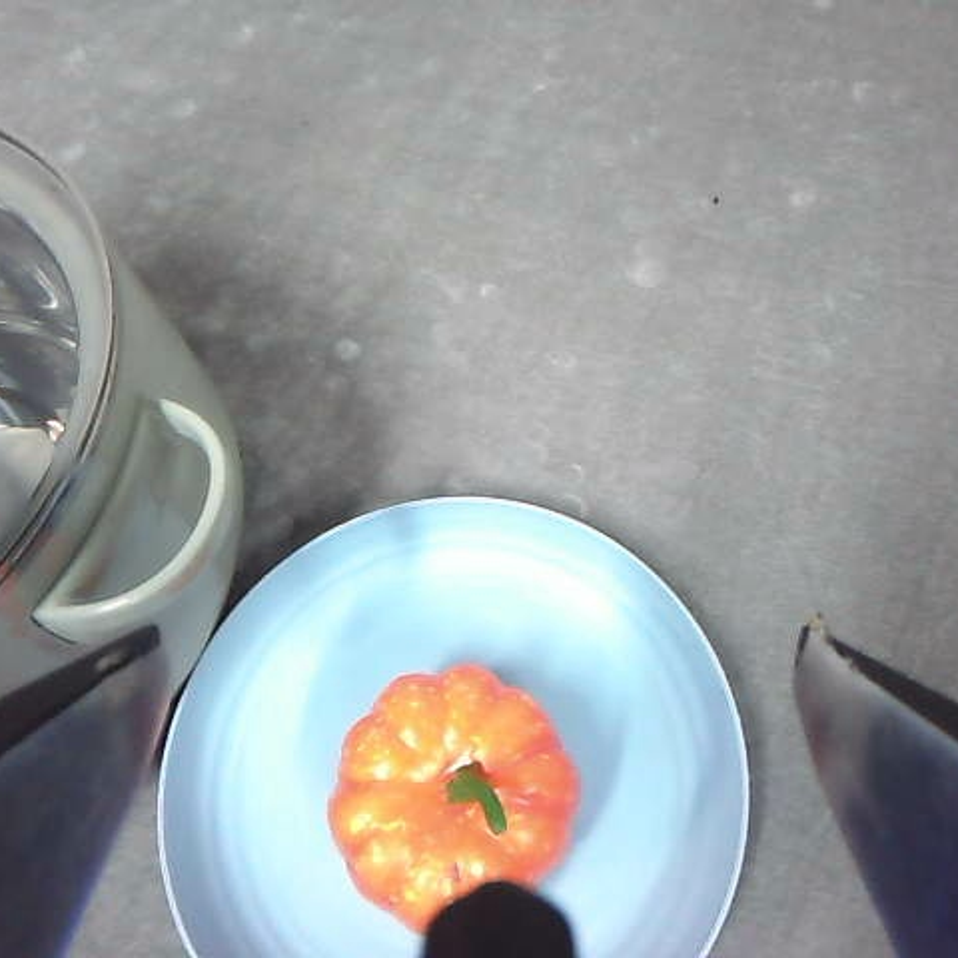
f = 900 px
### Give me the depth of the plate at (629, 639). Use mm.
I'd estimate 342 millimetres.

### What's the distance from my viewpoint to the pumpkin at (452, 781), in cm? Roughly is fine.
The pumpkin at (452, 781) sits about 27 centimetres away.

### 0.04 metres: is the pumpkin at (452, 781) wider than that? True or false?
True

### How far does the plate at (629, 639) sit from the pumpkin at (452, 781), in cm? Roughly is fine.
Looks like 10 centimetres.

